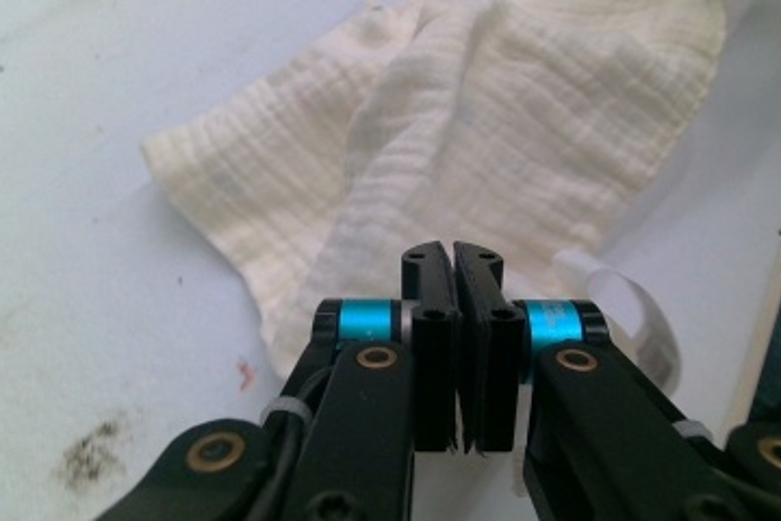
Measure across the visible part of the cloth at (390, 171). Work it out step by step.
Actual size ≈ 22.5 cm
Edges: (195, 227), (713, 79)
Size in pixels = √((713 - 195)² + (227 - 79)²) = 539 px
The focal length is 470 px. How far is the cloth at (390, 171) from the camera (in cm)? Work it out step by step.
Distance from the camera = focal length × actual size / size in pixels = 470 × 22.5 / 539 = 19.6 cm
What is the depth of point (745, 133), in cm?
22.9
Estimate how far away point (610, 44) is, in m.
0.187
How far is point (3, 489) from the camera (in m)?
0.154
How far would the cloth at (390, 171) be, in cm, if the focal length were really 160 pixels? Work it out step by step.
Distance from the camera = focal length × actual size / size in pixels = 160 × 22.5 / 539 = 6.7 cm
